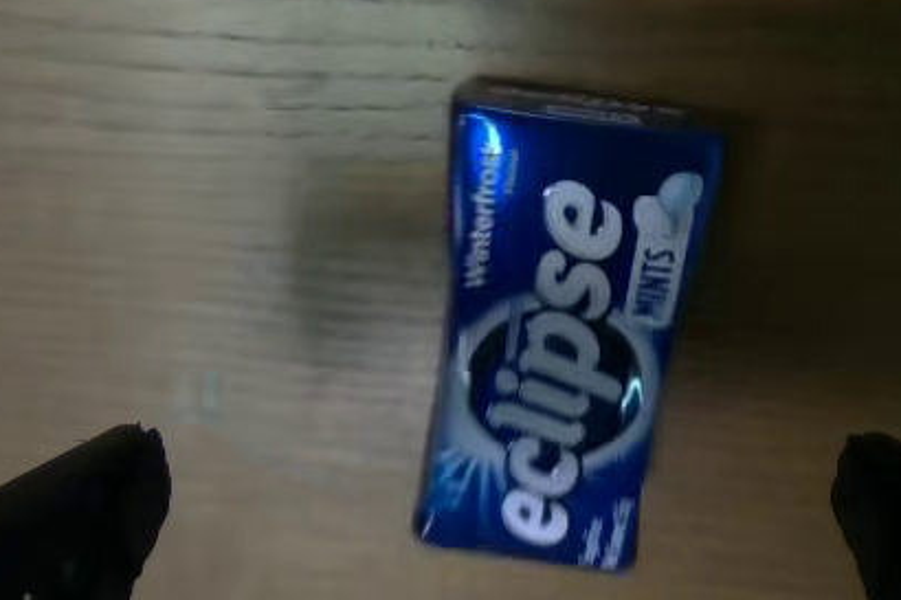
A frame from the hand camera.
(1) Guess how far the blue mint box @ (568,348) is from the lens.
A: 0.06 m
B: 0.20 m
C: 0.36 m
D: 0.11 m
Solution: D
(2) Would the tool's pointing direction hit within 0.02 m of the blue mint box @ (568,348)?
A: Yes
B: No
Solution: A
